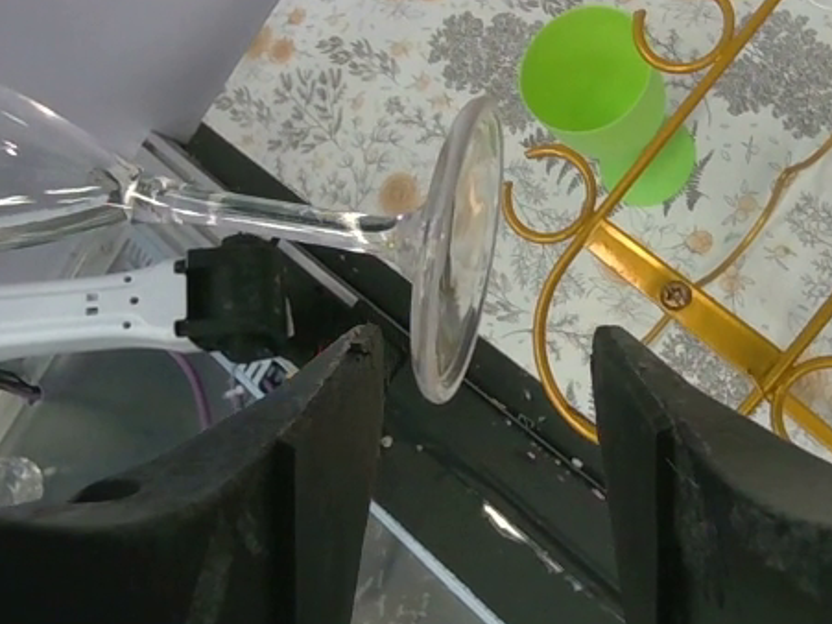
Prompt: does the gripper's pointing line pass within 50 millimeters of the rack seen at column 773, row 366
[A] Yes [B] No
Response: B

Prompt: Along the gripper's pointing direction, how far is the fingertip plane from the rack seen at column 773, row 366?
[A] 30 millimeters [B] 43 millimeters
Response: B

